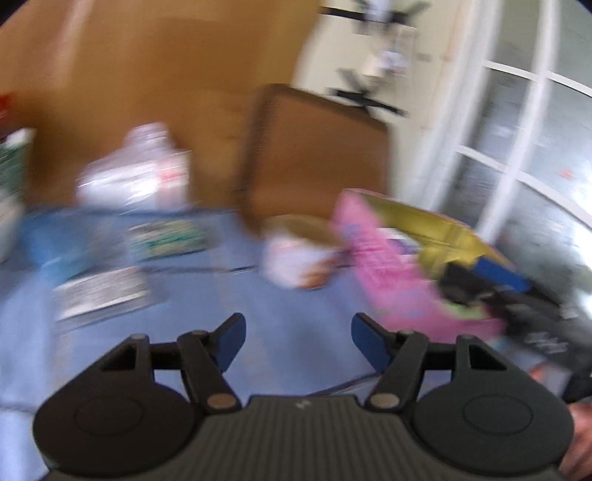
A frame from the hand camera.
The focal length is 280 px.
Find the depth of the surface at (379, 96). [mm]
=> In this image, the depth of the surface at (379, 96) is roughly 538 mm.
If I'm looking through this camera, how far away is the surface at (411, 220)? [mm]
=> The depth of the surface at (411, 220) is 518 mm.
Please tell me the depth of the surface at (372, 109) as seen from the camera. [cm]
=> The surface at (372, 109) has a depth from the camera of 55.1 cm.
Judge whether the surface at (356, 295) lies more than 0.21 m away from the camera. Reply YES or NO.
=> YES
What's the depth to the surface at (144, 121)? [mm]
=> Looking through the camera, the surface at (144, 121) is about 368 mm away.
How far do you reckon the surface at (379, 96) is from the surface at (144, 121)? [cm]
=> Measured in 3D, the distance from the surface at (379, 96) to the surface at (144, 121) is 49.3 cm.
